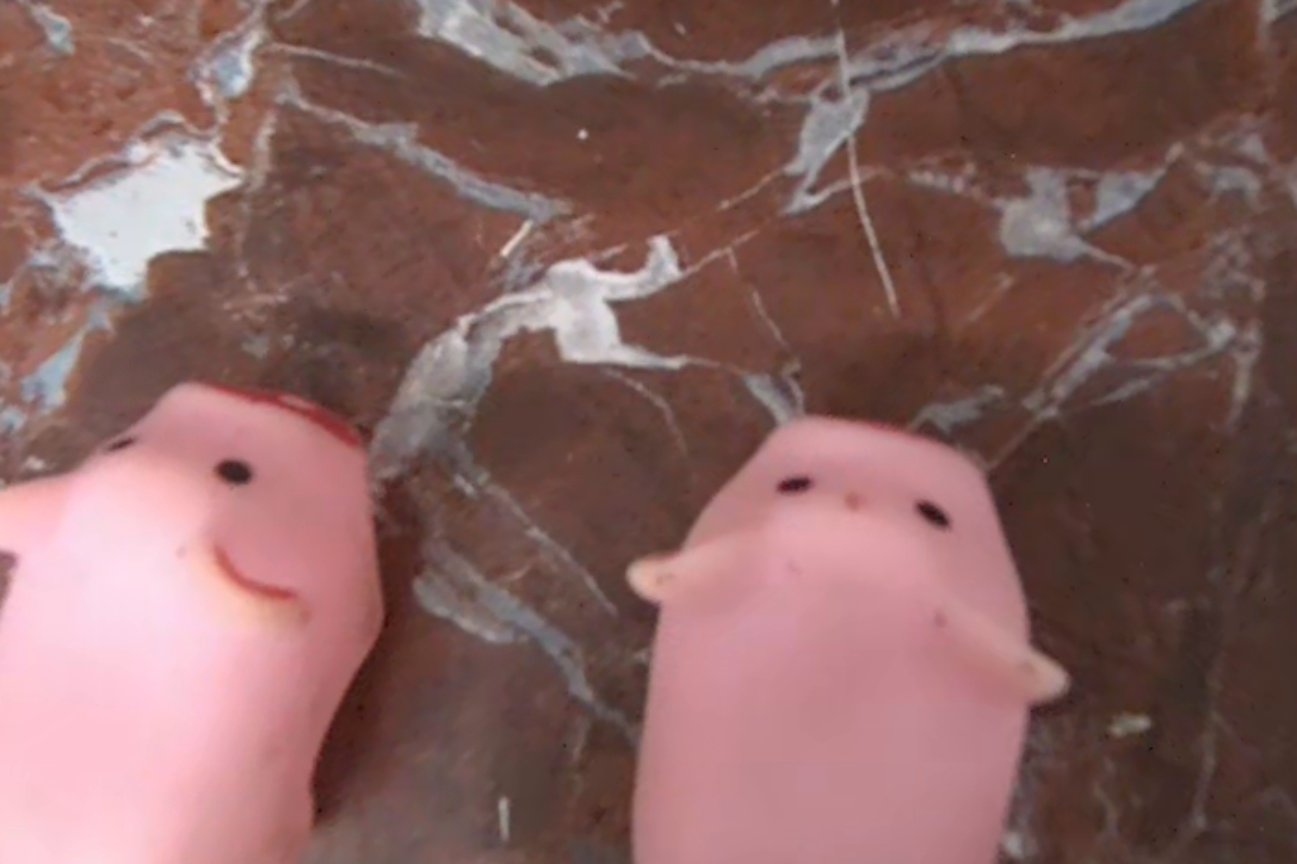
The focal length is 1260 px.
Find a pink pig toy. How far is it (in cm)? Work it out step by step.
Position in the image: (855, 670)
Edge pixels: (636, 772), (1015, 767)
Span in the image = √((1015 − 636)² + (772 − 767)²) = 379 px
True span ≈ 3.0 cm
Distance = focal length × true span ÷ span in the image = 1260 × 3.0 ÷ 379 = 10.0 cm
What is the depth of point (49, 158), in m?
0.143
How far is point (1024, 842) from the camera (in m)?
0.115
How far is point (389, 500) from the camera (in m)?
0.130
